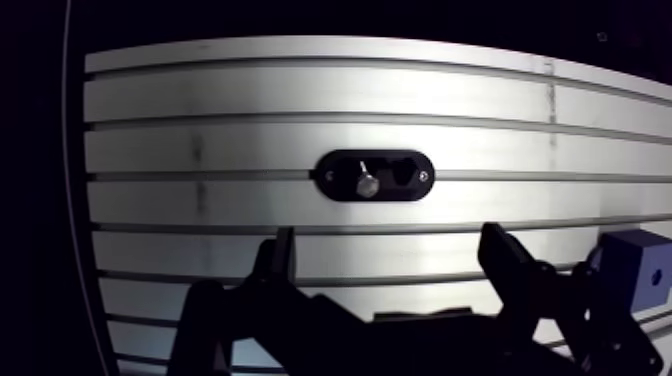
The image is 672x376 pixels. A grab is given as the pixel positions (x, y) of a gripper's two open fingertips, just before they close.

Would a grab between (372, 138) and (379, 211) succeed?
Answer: Yes

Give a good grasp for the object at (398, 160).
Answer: [[374, 212], [376, 138]]

